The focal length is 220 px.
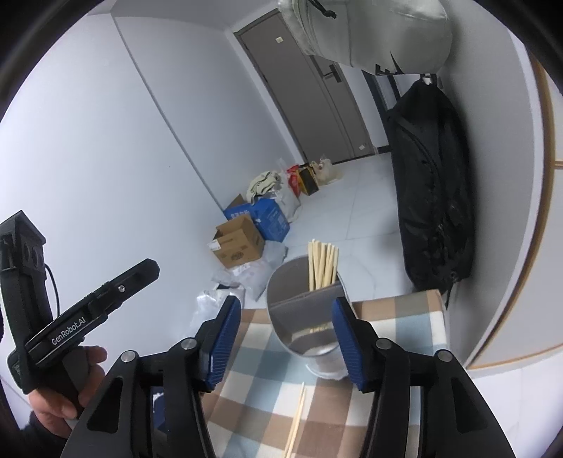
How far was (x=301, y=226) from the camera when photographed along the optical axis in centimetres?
160.9

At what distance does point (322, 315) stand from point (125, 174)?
45.91 inches

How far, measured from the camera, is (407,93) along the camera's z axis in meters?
0.292

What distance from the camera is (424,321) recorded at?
296 mm

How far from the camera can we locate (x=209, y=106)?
1398mm

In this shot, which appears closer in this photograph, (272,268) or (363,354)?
(363,354)

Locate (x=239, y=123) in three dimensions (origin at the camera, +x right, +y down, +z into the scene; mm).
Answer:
(-435, -1084, 1695)

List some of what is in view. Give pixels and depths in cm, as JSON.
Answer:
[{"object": "holder", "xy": [327, 363], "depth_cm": 26.0}]

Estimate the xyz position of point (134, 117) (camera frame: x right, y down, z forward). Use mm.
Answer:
(-904, -748, 872)

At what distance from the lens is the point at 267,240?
1.426 m

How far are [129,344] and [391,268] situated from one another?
133.5 centimetres

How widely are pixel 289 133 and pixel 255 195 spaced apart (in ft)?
4.113

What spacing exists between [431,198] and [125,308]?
1.198 metres

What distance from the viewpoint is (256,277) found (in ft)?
3.880

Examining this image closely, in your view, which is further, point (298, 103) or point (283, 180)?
point (298, 103)

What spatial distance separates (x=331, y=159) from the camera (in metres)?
2.410

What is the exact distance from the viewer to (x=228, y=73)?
160.5cm

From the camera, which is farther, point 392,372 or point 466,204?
point 466,204
